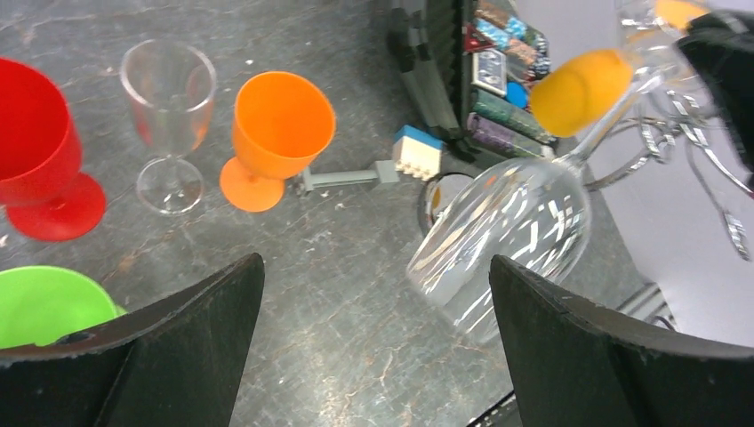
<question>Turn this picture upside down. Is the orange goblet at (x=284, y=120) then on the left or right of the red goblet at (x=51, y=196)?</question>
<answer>left</answer>
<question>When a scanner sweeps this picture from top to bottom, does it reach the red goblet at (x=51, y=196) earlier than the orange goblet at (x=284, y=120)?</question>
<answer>no</answer>
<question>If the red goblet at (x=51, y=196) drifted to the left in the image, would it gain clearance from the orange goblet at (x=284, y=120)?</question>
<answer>yes</answer>
